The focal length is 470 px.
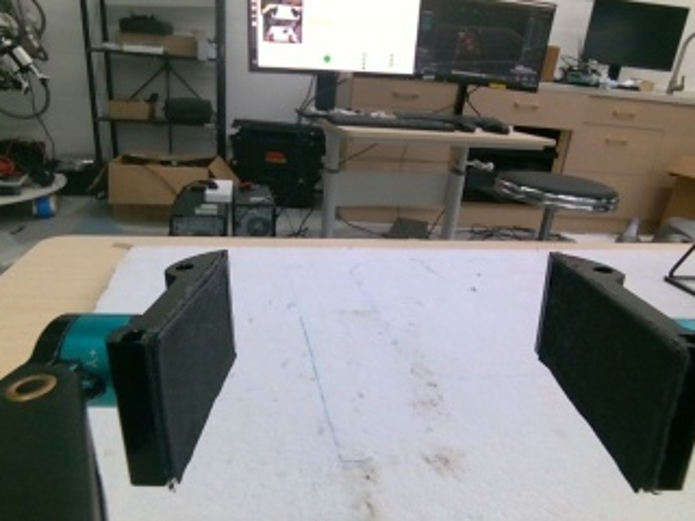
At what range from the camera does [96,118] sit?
270.0 cm

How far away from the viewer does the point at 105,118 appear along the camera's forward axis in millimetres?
2706

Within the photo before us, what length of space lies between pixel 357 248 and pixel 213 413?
244 millimetres

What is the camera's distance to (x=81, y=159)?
290.9 cm

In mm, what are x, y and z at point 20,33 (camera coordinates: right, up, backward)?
(-1677, 1164, -2374)

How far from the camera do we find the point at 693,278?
446mm

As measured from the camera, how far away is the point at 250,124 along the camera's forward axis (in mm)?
2744

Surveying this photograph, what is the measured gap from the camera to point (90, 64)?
2.545 m

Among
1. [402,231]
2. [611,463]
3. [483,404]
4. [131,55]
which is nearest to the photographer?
[611,463]

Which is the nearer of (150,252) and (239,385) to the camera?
(239,385)

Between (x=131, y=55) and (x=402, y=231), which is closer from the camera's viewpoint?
(x=402, y=231)

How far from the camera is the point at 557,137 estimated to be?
9.094ft

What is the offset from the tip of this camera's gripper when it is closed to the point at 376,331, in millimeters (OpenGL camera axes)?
(11, -38, -193)

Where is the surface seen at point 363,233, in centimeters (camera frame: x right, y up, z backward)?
(8.6, 14.6, -254.5)

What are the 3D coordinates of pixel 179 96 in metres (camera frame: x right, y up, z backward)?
(-1.075, 1.046, -2.985)

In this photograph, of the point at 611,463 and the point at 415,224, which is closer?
the point at 611,463

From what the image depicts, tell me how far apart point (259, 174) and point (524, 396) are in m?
2.711

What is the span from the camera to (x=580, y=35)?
3.027 metres

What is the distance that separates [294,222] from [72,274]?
2.252 m

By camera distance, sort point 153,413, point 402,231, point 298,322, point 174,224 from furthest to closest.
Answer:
point 402,231 > point 174,224 > point 298,322 > point 153,413

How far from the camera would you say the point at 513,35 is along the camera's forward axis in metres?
1.839

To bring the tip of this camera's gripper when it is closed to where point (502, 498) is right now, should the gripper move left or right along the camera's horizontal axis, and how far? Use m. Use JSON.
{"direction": "right", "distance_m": 0.054}

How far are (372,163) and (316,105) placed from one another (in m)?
0.840

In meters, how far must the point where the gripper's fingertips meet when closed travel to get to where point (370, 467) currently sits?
0.118

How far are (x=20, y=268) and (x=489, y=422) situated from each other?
38.7cm

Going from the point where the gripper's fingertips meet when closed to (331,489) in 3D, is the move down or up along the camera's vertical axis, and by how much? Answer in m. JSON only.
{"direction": "down", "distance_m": 0.084}

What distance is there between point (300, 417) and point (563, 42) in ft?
11.388
